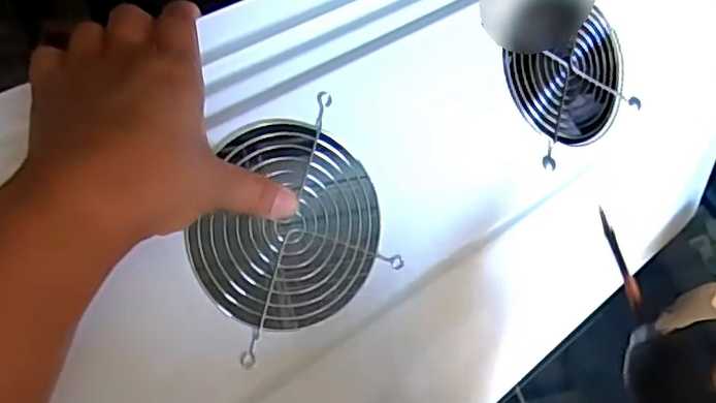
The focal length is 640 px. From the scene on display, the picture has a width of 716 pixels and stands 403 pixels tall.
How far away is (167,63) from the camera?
0.935 feet

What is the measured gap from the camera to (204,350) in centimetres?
32.6

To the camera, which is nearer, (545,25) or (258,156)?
(258,156)

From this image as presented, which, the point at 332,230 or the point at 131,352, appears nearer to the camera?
the point at 131,352

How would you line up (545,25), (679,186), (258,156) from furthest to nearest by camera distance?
(679,186) > (545,25) > (258,156)

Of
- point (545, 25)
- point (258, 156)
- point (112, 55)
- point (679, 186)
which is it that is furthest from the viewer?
point (679, 186)

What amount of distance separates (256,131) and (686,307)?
538 millimetres

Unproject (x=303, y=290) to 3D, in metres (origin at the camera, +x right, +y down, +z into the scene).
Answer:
(-0.030, 0.049, 0.353)

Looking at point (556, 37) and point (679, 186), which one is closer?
point (556, 37)

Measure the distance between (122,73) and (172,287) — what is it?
106 millimetres

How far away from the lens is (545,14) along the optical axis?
1.429ft

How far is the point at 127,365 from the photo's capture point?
0.301 m

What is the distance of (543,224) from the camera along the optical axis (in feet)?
2.083

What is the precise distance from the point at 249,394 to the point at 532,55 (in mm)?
290

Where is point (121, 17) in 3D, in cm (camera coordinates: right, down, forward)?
(-11.7, -9.1, 31.7)

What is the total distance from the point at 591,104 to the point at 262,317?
0.956 feet

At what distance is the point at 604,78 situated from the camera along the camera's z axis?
46.9cm

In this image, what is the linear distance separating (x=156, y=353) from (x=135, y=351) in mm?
11

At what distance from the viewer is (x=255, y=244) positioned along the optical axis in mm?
339

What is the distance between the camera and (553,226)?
0.635 metres

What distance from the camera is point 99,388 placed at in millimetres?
292

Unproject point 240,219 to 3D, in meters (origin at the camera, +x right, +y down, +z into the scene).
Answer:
(-0.061, 0.009, 0.335)
